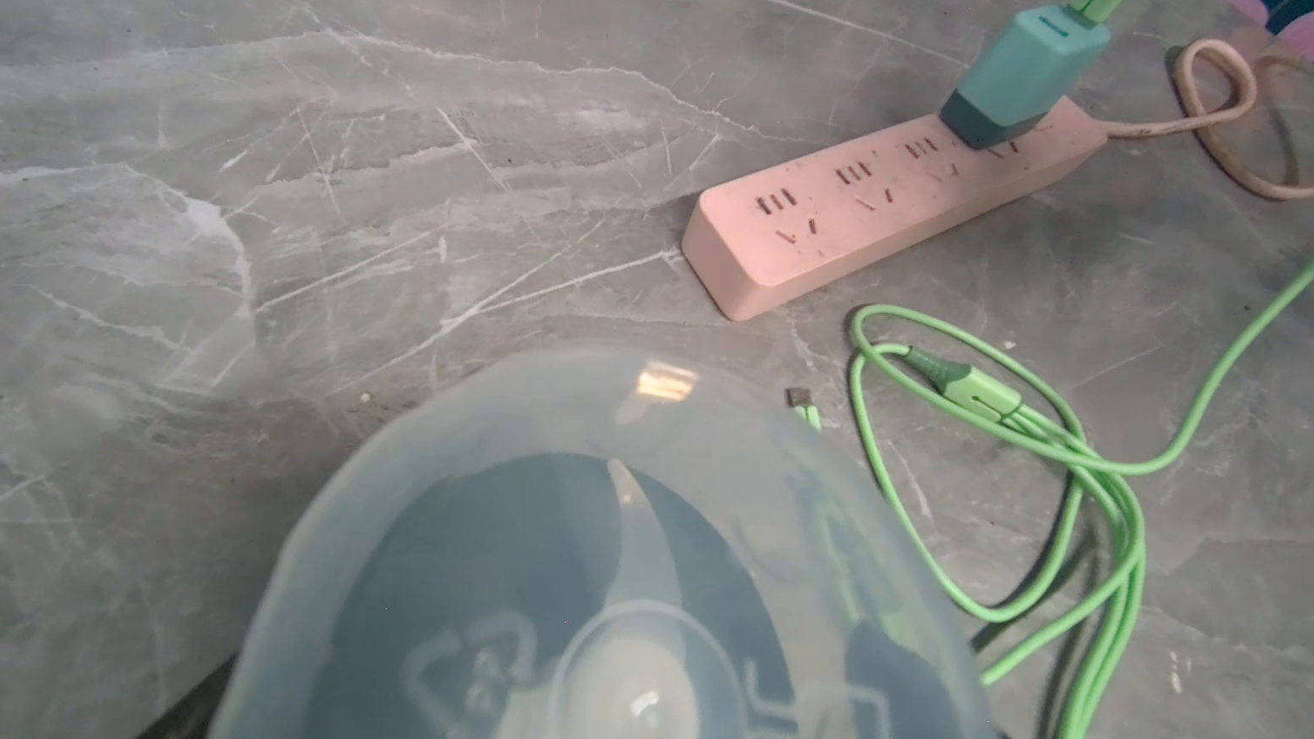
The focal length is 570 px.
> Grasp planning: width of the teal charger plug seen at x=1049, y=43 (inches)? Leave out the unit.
1.4
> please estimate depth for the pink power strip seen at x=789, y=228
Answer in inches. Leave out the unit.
8.4
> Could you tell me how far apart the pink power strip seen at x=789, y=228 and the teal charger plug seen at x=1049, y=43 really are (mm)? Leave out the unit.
124
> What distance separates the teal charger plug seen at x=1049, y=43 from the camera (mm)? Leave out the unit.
220
